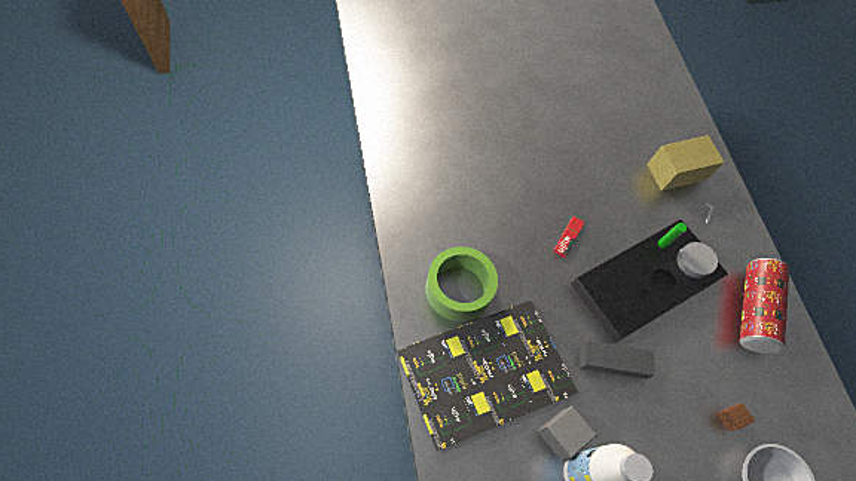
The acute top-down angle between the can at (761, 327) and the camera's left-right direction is 72°.
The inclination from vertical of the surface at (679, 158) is 89°.
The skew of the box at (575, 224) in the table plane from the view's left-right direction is 60°.
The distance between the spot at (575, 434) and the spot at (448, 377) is 18.0cm.
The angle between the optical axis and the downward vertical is 27°.
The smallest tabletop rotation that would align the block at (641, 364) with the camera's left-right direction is 8°.
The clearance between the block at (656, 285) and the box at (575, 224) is 3.9cm.
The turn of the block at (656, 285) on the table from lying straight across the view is 31°.
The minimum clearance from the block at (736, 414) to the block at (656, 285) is 15.0cm.
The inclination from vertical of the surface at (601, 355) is 90°.
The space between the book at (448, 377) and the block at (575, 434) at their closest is 1.3cm.
